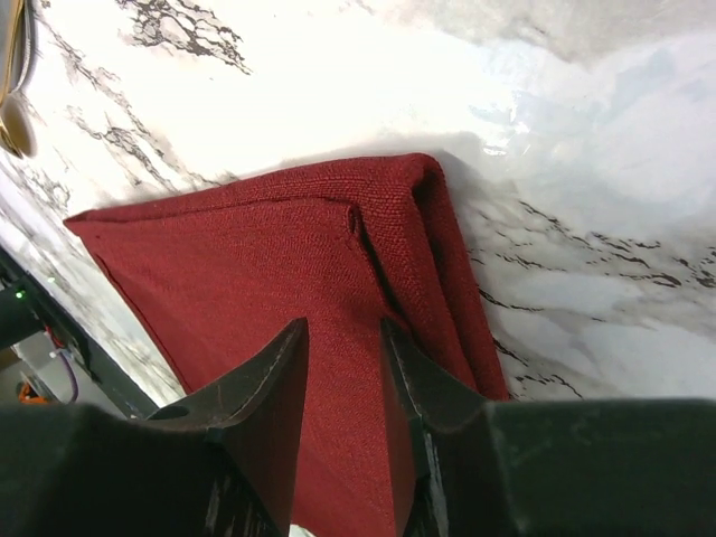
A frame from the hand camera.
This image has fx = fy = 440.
**Question:** How far from the camera would you say the spot at (130,265) is? (Unit: inches)
**Answer:** Around 10.5 inches

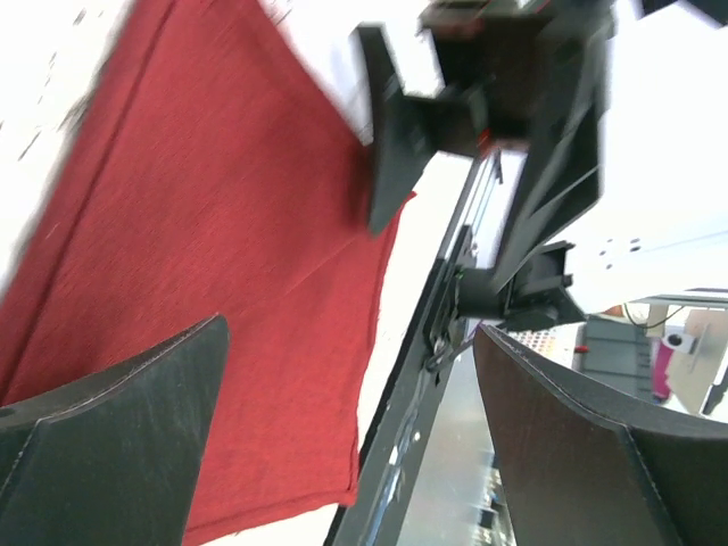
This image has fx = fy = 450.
**Question:** How far from the camera would you say the spot at (61,139) is? (Unit: inches)
**Answer:** Around 5.7 inches

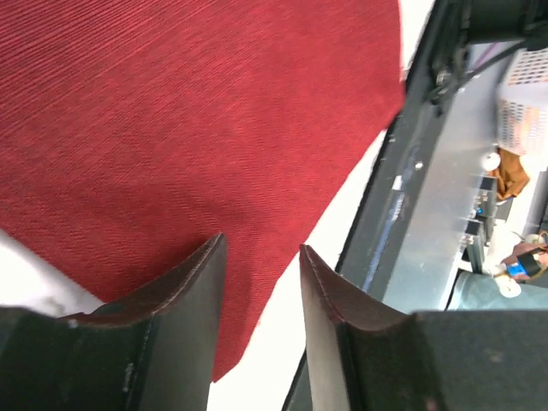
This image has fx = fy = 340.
**Question:** How far from the camera would you say the spot at (330,378) is? (Unit: inches)
**Answer:** Around 2.6 inches

